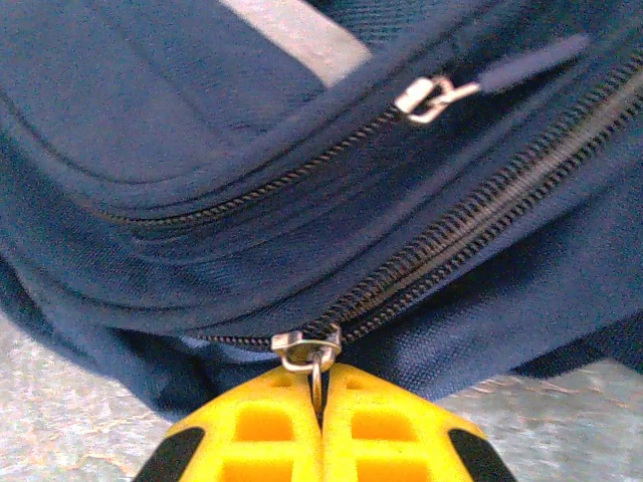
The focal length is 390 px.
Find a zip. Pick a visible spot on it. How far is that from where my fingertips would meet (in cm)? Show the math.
Where the fingertips would meet: at (327, 385), depth ≈ 9.3 cm
Zip: at (568, 145), depth ≈ 8.4 cm
Forward = object depth - fingertip depth = 8.4 - 9.3 = -0.9 cm
Right of the fingertips ≈ 5.2 cm
Down from the fingertips ≈ -5.5 cm
Total distance = sqrt(forward^2 + right^2 + down^2) = sqrt((-0.9)^2 + 5.2^2 + (-5.5)^2) = 7.6 cm
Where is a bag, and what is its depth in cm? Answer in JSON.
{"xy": [224, 183], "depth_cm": 8.7}
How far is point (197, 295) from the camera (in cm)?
9.6
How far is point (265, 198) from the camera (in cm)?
9.0
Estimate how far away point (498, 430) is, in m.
0.145
